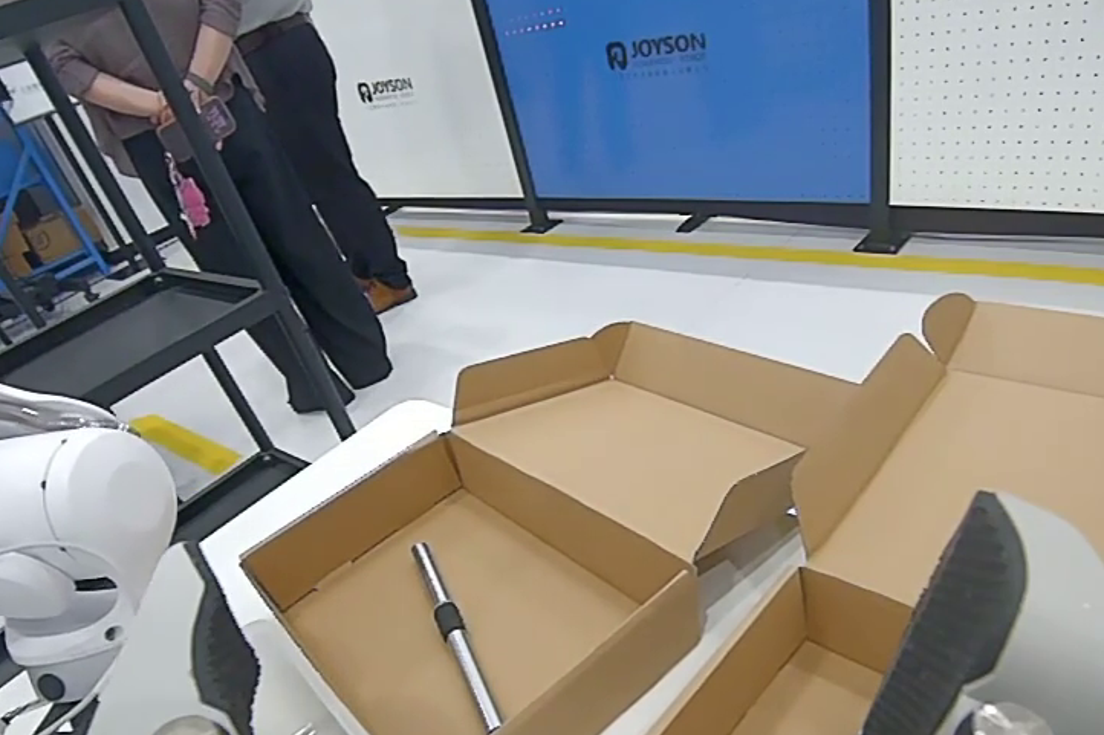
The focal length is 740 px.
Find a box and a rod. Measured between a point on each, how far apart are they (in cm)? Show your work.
Box: at (578, 611), depth ≈ 53.9 cm
Rod: at (450, 622), depth ≈ 54.3 cm
Offset in the image plane ≈ 9.4 cm
Depth offset = 54.3 − 53.9 = 0.4 cm
Total distance = √(offset in the image plane² + depth offset²) = √(9.4² + 0.4²) = 9.4 cm
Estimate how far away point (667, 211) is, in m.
2.50
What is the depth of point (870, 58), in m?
1.87
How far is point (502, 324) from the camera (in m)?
2.24
